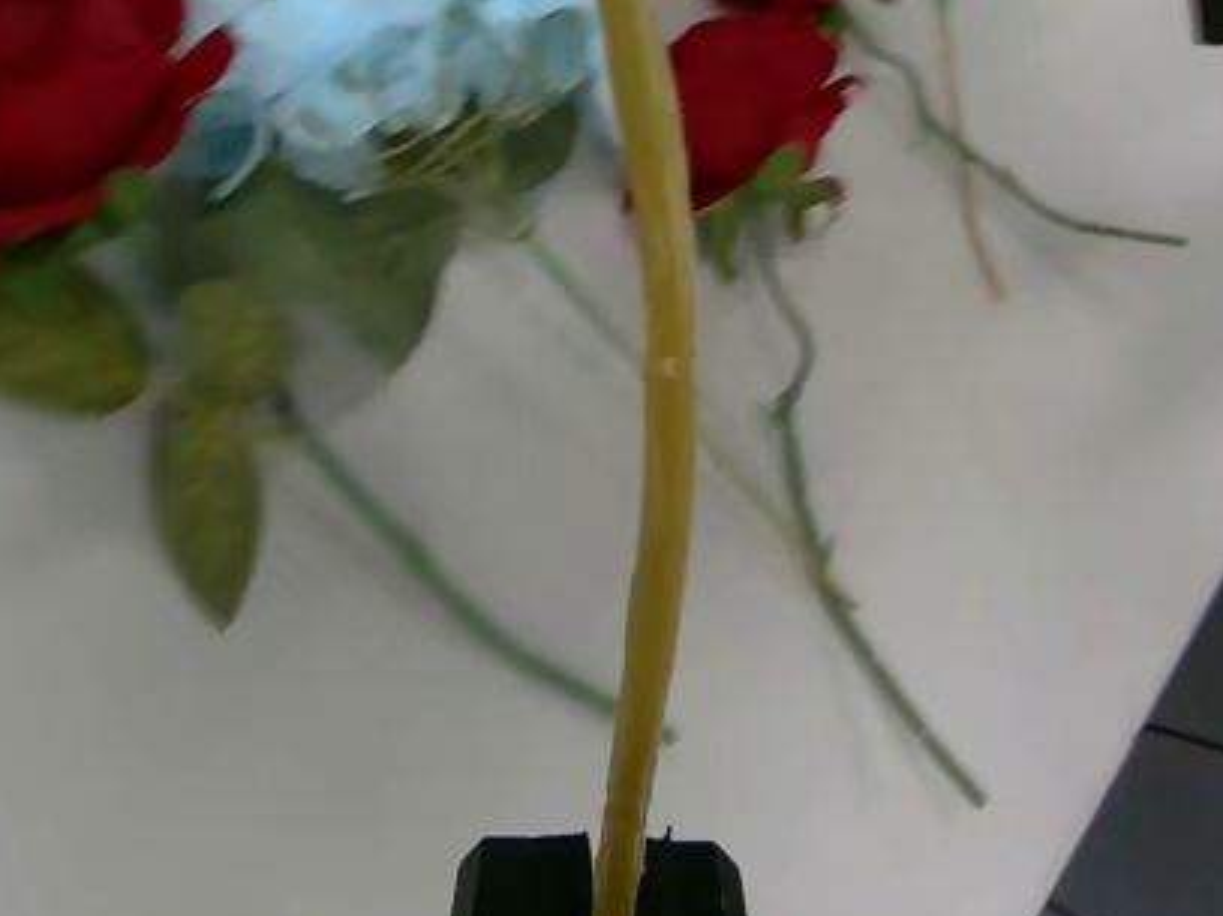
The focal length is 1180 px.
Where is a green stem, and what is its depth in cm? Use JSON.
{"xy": [295, 421], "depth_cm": 34.8}
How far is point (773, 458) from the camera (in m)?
0.45
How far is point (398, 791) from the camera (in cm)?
33.9
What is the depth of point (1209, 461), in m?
0.62
